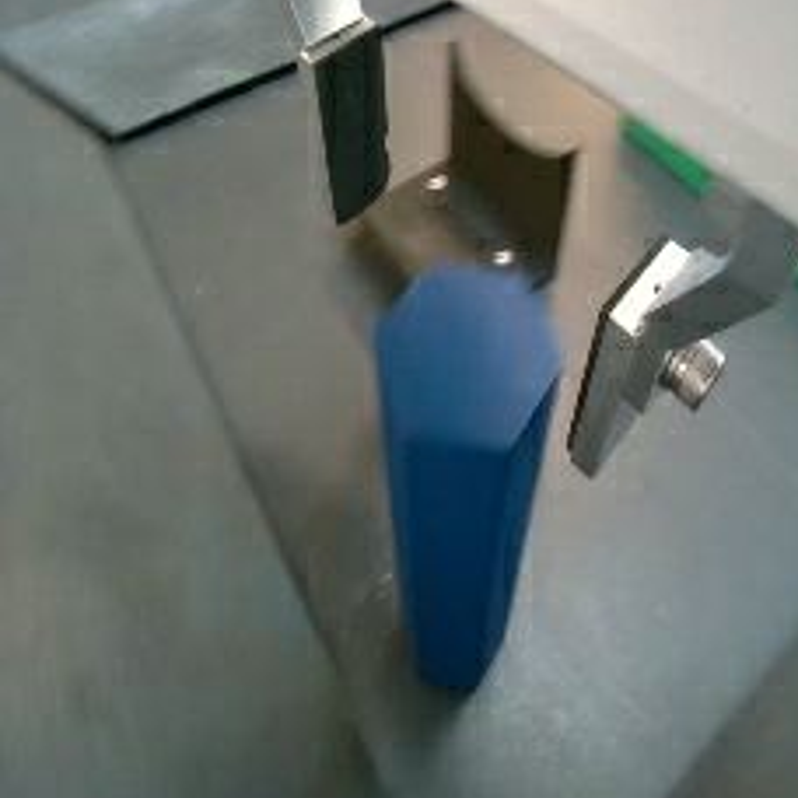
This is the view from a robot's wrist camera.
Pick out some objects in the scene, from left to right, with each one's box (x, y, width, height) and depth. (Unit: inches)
brown metal bracket: [364, 46, 214, 241], 15.2 in
blue hexagonal block: [374, 266, 190, 424], 5.5 in

